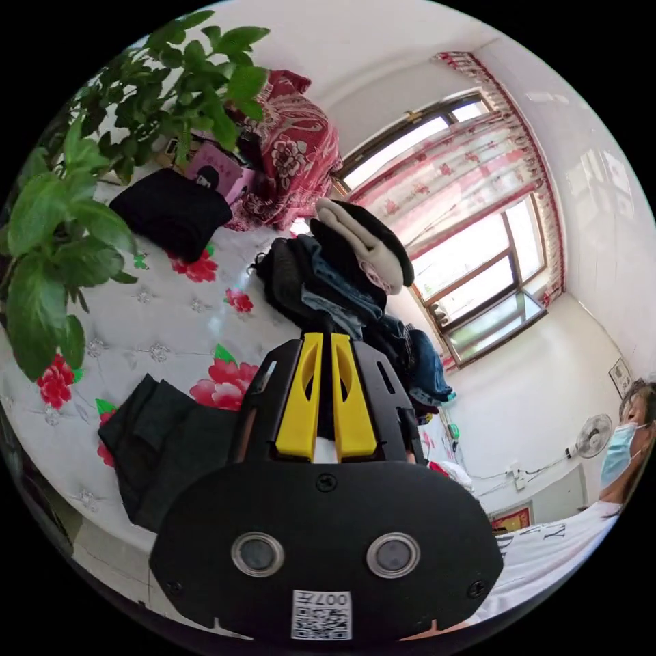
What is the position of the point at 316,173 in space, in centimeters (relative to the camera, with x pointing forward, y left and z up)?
(70.1, 7.0, 72.4)

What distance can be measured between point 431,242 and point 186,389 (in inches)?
82.22

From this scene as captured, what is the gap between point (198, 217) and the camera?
0.365m

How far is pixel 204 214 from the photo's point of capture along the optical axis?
388mm

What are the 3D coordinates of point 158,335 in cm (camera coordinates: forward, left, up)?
(27.1, 32.0, -0.5)

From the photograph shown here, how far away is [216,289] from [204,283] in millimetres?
35

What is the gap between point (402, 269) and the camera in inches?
25.02

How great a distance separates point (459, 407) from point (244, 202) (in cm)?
299.9

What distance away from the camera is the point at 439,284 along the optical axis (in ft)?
7.254

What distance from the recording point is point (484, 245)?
1755 millimetres

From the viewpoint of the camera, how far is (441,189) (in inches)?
51.24

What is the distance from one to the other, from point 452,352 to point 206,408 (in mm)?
2857

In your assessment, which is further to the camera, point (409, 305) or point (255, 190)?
point (409, 305)

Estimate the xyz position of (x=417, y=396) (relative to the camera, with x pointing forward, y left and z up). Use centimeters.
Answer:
(91.4, -45.0, -33.6)

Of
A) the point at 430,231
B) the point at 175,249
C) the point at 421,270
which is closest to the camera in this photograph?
the point at 175,249

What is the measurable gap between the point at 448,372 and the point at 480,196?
7.503ft

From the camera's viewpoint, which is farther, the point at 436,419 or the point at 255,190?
the point at 436,419

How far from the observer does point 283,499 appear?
1.60 inches

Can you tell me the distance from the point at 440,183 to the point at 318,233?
1622 mm

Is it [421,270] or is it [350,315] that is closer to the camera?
[350,315]

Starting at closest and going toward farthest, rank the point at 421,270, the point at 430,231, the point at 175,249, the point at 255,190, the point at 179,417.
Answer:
the point at 179,417 → the point at 175,249 → the point at 255,190 → the point at 430,231 → the point at 421,270

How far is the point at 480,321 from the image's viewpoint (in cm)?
232.4

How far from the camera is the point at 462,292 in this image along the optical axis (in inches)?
88.15
